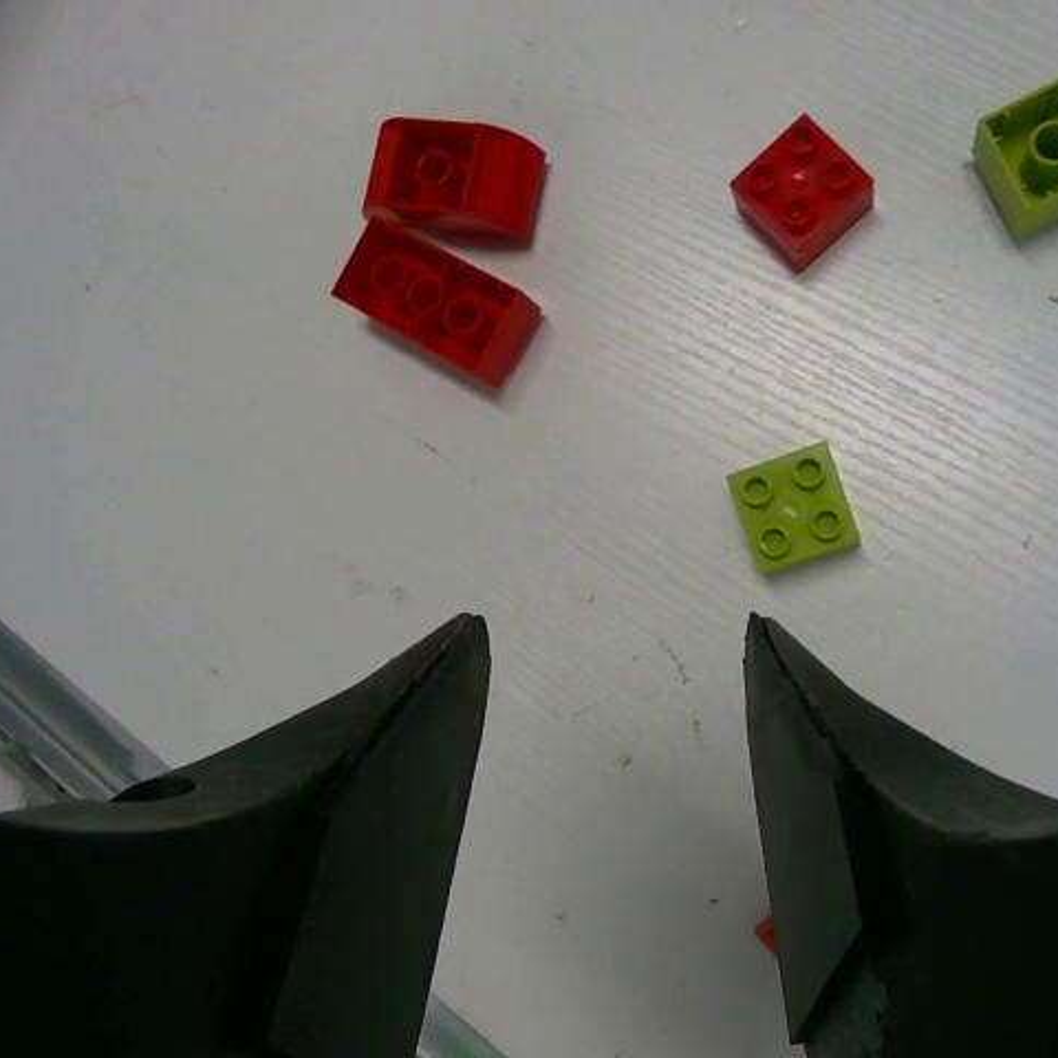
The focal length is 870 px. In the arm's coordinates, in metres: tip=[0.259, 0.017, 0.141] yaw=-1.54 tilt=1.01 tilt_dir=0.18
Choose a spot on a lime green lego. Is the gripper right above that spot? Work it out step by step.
Lime green lego: pixel (1054, 153)
Where the gripper would land: (725, 635)
Offset right in the image ≈ 0.100 m
Offset up in the image ≈ 0.143 m
Image right, in the arm's axes = (cos(yaw), sin(yaw)) = (cos(-1.54), sin(-1.54)) = (0.031, -1.000)
Image up, in the arm's axes = (-sin(yaw), cos(yaw)) = (1.000, 0.031)
Move = offset right · image right + offset up · image up = 0.100 · (0.031, -1.000) + 0.143 · (1.000, 0.031) = (0.146, -0.096) m
Target = tip + move = (0.259, 0.017) + (0.146, -0.096) = (0.405, -0.079) m
Distance to move = √(0.146² + (-0.096)²) = 0.175 m
Lined up (within 0.02 m)? 0.175 ≥ 0.02, so no
